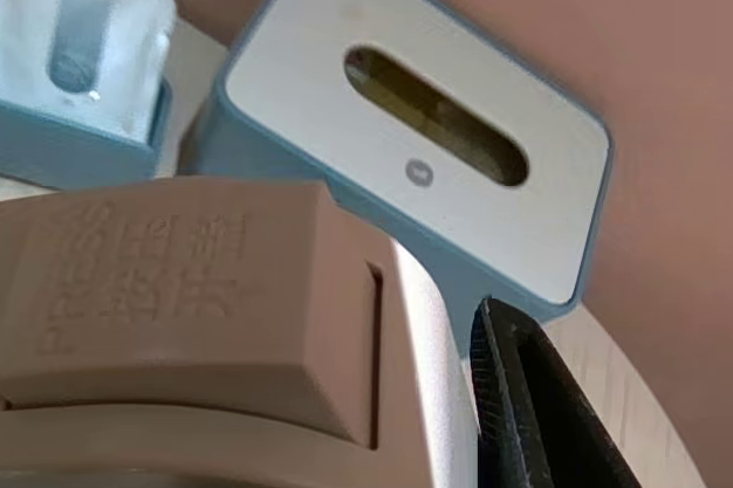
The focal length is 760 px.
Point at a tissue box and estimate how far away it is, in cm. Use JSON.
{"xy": [370, 101], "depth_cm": 29.9}
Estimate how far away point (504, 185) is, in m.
0.316
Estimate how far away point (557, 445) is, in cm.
9.3
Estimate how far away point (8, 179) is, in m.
0.318
